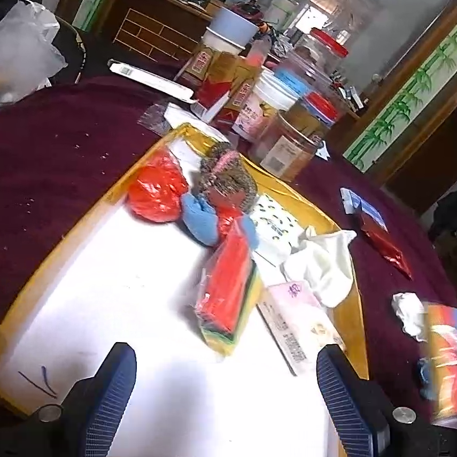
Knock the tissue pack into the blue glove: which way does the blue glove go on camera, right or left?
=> left
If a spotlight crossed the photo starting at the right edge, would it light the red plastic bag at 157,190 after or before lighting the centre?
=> after
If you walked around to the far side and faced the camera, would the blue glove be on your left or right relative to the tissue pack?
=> right
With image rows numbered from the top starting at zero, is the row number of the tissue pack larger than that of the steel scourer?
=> yes
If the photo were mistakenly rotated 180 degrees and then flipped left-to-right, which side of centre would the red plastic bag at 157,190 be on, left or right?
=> left
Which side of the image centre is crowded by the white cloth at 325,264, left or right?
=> right
